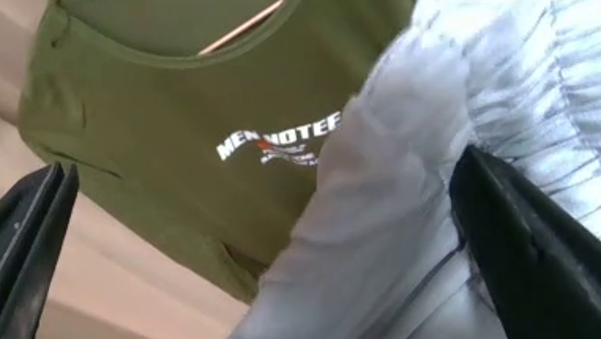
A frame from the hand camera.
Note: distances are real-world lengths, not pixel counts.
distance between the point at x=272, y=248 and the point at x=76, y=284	289 mm.
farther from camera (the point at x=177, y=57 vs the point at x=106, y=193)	The point at x=106, y=193.
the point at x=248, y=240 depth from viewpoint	713 mm.
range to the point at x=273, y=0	440 mm.
